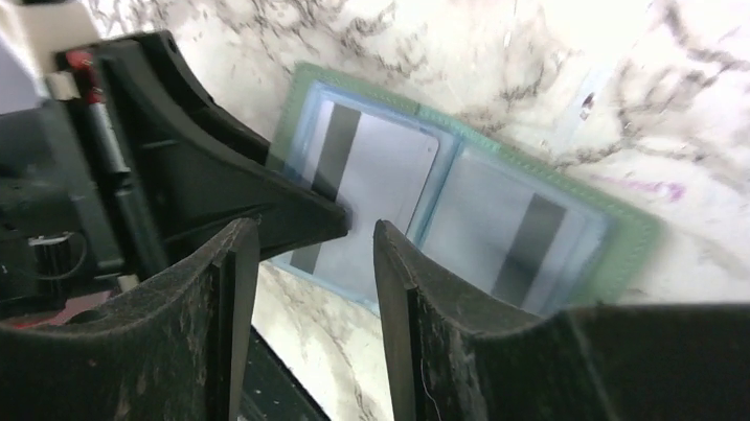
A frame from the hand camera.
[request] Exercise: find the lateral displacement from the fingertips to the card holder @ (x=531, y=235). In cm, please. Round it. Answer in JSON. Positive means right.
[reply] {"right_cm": 8}
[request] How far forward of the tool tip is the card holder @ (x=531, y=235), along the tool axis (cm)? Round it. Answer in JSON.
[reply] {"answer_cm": 1}
